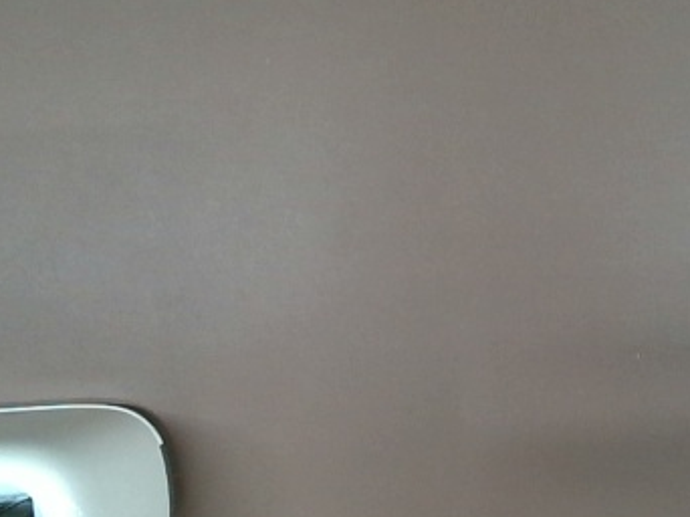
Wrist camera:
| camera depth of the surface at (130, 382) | 25.0 inches |
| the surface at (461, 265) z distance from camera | 24.0 inches |
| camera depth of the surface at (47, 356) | 25.2 inches |
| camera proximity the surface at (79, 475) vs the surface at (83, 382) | the surface at (79, 475) |
